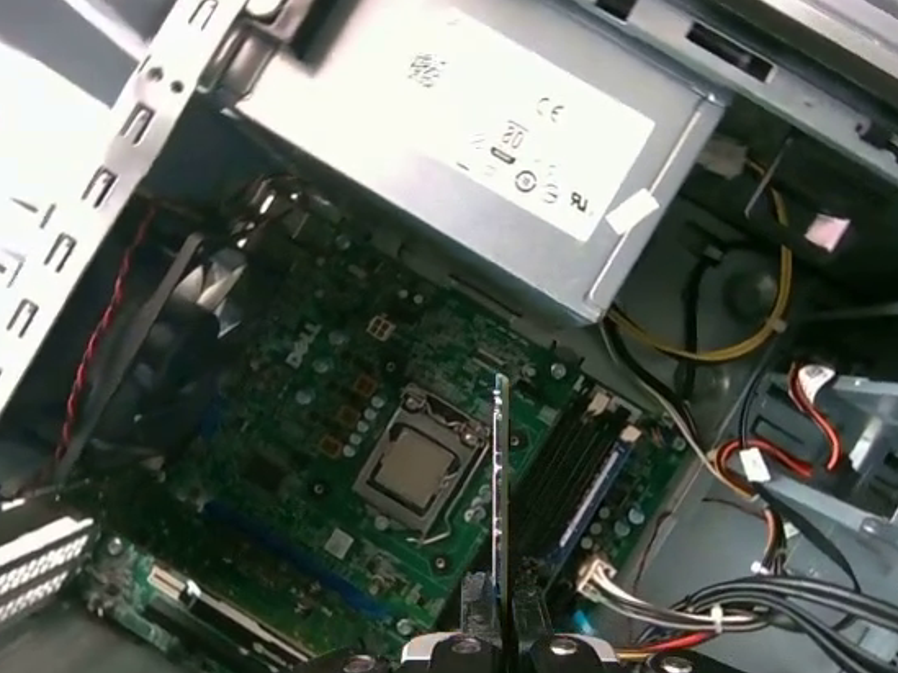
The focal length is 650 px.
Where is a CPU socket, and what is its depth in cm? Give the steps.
Position in the image: (432, 446)
Endpoints: (388, 515), (452, 408)
Span in pixels = √((452 - 388)² + (515 - 408)²) = 125 px
True span ≈ 6.5 cm
Distance from the camera = focal length · true span / span in pixels = 650 · 6.5 / 125 = 33.8 cm
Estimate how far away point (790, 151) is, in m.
0.20
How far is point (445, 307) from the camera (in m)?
0.34
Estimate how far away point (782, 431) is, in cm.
33.8
